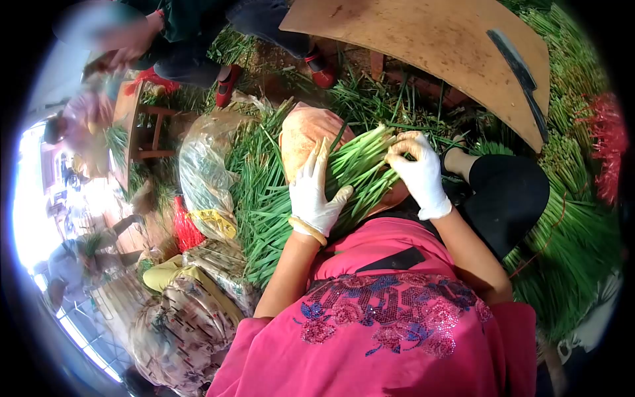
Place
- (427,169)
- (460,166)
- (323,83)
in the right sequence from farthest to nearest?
(323,83), (460,166), (427,169)

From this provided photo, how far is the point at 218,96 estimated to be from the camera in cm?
84.1

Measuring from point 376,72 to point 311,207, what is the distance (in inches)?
22.32

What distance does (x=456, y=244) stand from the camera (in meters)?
0.267

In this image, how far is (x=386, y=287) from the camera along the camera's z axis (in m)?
0.205

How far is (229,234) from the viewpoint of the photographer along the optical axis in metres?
0.807

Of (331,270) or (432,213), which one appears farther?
(331,270)

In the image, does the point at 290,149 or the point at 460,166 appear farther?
the point at 460,166

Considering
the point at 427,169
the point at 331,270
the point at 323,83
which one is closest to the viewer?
the point at 427,169

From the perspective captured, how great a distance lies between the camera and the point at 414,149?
27.5 cm

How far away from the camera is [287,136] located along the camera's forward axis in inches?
15.69

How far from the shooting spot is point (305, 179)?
1.094 ft

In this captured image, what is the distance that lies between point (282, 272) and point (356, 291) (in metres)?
0.161

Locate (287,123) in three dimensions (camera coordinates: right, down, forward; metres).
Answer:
(-0.078, -0.159, 0.403)

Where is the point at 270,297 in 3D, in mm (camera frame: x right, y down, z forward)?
(-95, 170, 316)

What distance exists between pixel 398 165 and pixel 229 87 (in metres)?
0.915

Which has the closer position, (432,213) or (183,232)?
(432,213)

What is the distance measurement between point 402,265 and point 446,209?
0.108m

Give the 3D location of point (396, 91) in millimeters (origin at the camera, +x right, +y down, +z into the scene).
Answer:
(267, -401, 645)

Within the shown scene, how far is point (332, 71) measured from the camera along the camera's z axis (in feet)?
2.283

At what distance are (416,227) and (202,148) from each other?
0.778 metres

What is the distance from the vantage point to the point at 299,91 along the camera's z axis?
77.0 centimetres

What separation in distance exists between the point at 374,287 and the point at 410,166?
0.595 ft
